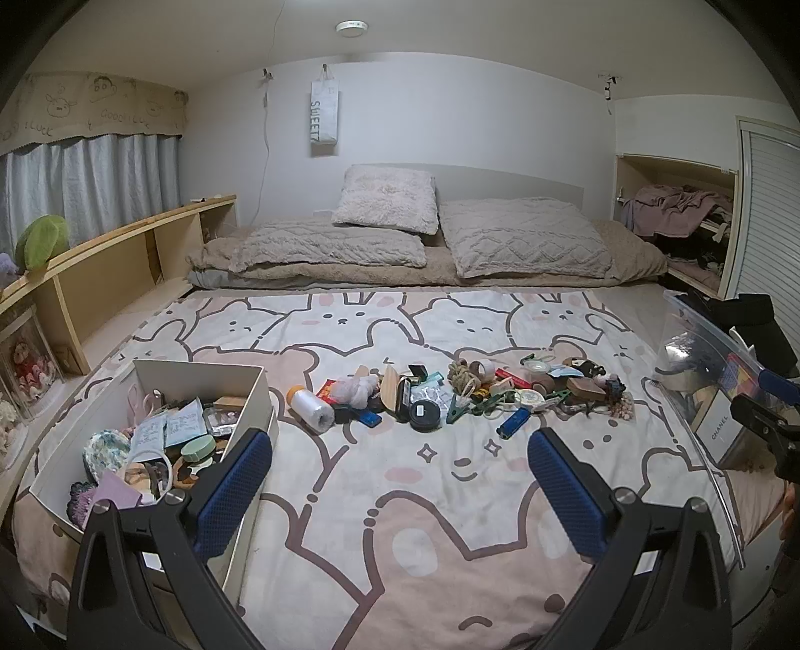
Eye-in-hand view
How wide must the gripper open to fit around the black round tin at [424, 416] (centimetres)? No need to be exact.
5 centimetres
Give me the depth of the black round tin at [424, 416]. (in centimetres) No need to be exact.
45 centimetres
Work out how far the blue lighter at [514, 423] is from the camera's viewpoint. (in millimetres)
439 millimetres
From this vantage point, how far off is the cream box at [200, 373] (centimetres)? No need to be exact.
39 centimetres
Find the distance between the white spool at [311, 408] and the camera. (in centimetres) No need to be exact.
44 centimetres
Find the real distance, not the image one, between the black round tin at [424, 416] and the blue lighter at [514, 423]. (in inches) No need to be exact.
6 inches
